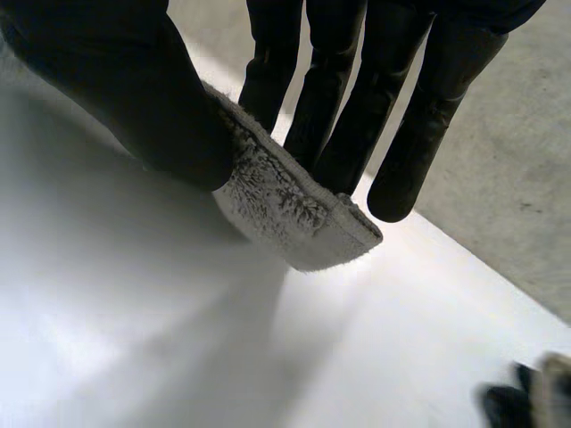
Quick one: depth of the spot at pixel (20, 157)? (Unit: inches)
10.5 in
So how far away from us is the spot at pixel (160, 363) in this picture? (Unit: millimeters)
195 mm
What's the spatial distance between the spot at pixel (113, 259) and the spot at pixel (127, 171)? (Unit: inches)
4.2 in
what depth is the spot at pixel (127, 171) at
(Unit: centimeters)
31.2 cm
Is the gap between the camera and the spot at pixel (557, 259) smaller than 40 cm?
No
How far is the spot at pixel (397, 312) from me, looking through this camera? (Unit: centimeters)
33.7 cm
